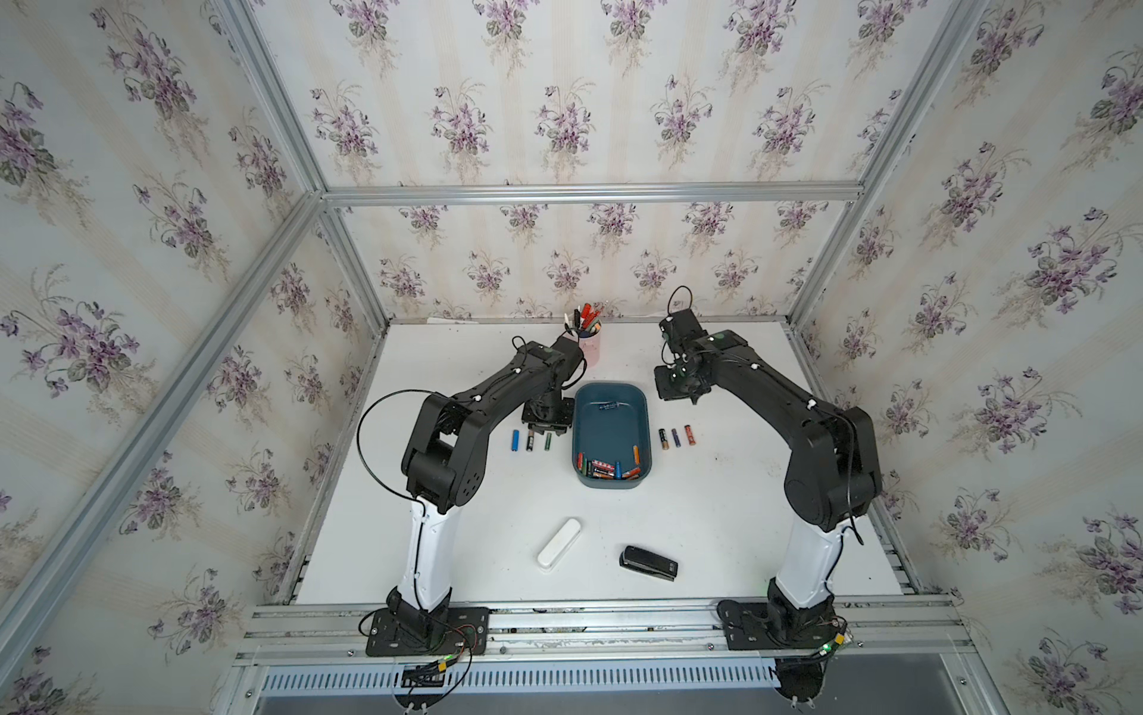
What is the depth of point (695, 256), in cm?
113.1
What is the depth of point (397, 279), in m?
1.159
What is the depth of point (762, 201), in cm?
101.6
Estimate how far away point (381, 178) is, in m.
0.952
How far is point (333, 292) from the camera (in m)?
1.046
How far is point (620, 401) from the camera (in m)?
1.043
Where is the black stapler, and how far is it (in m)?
(632, 557), 0.791 m
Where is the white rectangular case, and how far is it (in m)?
(549, 555), 0.796 m
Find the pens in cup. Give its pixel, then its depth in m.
(585, 323), 1.086 m
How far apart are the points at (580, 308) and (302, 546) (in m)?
0.786
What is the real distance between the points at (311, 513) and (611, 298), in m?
0.888
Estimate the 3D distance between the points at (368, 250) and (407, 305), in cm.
19.0
